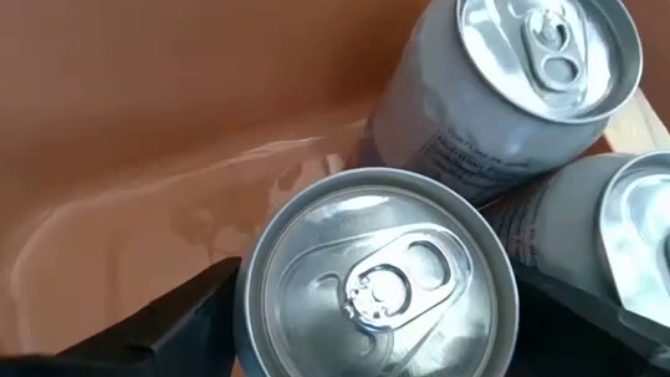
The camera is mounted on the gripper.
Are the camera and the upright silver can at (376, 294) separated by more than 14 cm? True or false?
False
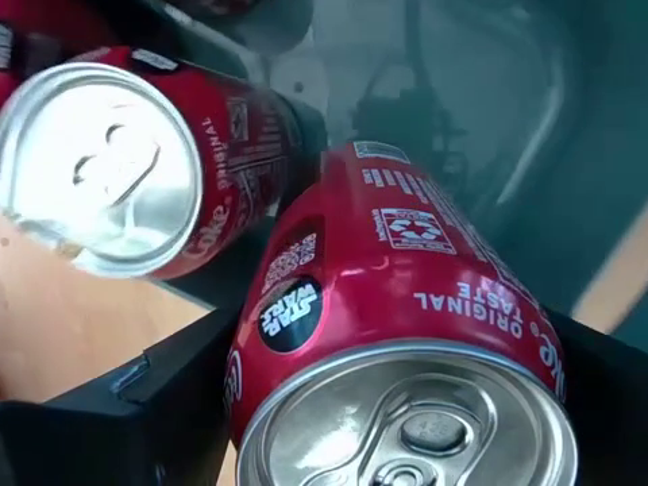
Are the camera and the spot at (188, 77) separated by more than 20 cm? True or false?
False
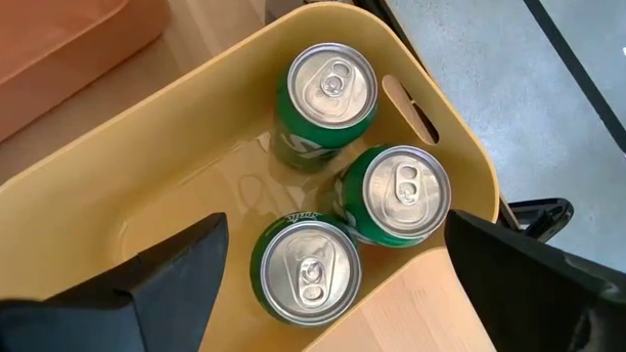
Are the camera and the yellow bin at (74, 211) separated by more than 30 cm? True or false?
False
